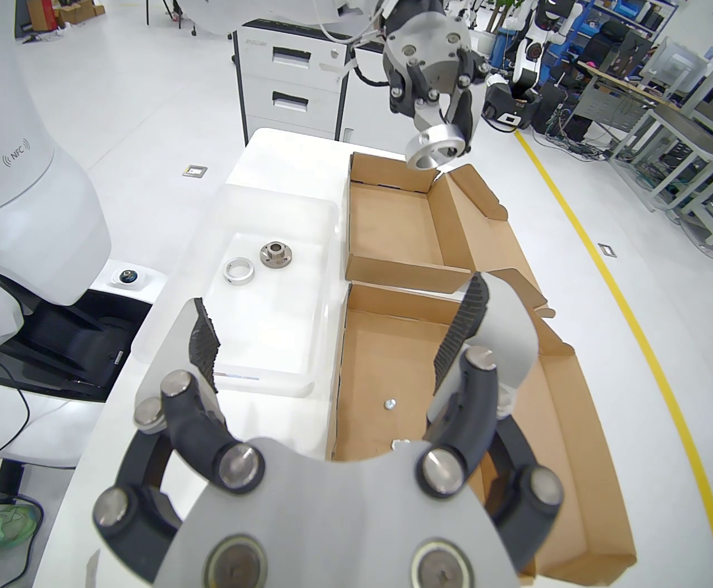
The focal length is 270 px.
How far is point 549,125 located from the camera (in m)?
3.083

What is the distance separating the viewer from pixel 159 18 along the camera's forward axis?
317.1 cm

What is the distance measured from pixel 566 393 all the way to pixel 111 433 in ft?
2.246

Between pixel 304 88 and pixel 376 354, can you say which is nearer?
pixel 376 354

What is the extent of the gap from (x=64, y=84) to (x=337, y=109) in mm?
2935

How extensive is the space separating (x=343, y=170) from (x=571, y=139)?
13.349ft

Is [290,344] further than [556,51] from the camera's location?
No

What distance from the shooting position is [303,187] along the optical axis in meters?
0.602

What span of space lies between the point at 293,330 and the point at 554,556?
471 millimetres

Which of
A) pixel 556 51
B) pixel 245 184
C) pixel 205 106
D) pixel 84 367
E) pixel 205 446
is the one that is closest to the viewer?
pixel 205 446

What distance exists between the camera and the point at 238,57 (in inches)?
31.82

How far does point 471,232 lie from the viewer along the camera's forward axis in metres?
0.558

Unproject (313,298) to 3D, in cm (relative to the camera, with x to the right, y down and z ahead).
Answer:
(-7.7, 0.8, 44.5)

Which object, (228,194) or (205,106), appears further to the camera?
(205,106)

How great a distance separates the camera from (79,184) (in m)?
0.341

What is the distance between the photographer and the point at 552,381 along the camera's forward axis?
496mm

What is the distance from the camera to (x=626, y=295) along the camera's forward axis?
70.44 inches

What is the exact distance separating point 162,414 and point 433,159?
24.4 centimetres

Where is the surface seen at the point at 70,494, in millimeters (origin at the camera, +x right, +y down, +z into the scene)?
(-304, 215, 250)

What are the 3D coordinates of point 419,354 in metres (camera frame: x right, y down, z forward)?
(0.093, 0.095, 0.429)

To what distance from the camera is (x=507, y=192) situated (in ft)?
7.217

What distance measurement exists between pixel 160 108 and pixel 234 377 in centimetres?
268.8

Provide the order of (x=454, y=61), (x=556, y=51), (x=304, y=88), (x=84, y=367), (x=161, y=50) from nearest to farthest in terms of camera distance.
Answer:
(x=454, y=61) < (x=84, y=367) < (x=304, y=88) < (x=161, y=50) < (x=556, y=51)
